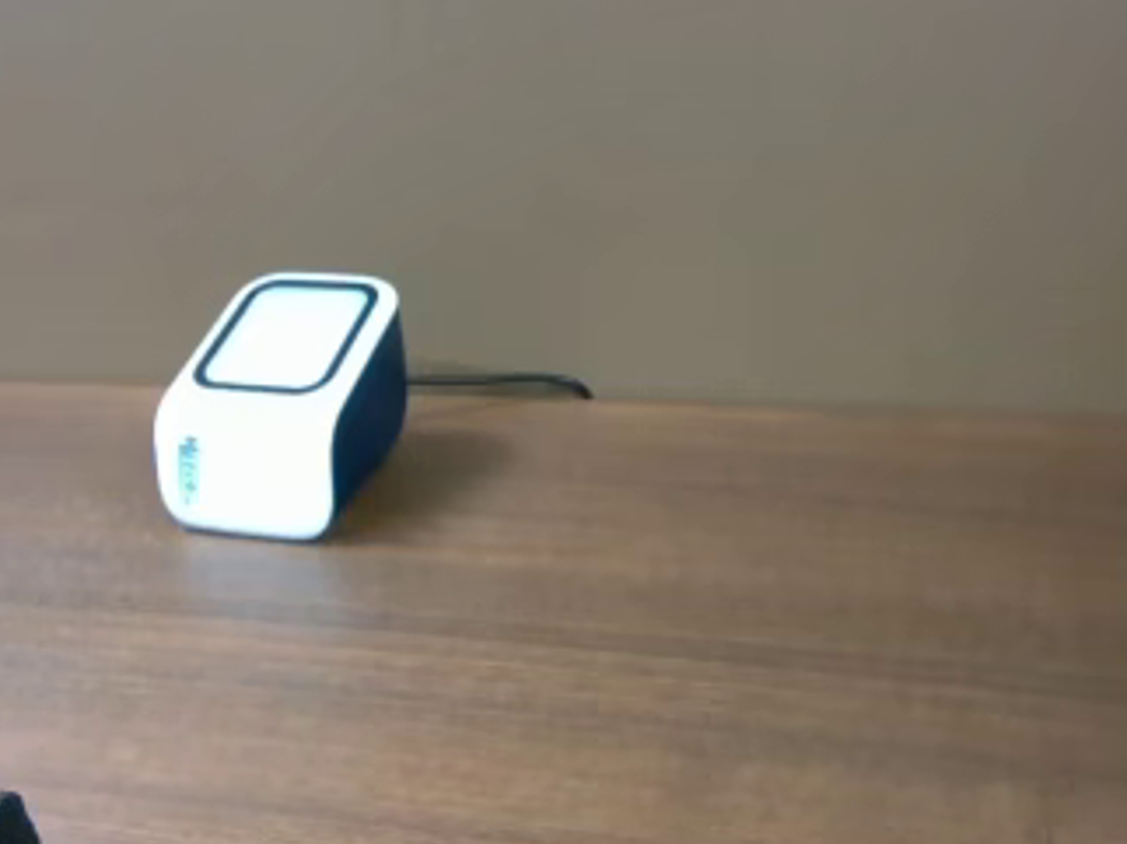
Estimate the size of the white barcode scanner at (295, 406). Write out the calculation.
Physical span ≈ 11.2 cm
Edges: (159, 406), (404, 406)
Span in the image = 404 − 159 = 245 px
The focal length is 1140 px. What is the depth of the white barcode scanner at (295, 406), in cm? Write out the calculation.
Distance from the camera = focal length × physical span ÷ span in the image = 1140 × 11.2 ÷ 245 = 52.1 cm
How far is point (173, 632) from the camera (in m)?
0.45
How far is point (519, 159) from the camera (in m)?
0.59
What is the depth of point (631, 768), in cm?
37.1
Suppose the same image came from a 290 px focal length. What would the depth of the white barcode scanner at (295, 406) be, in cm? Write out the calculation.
Distance from the camera = focal length × physical span ÷ span in the image = 290 × 11.2 ÷ 245 = 13.3 cm
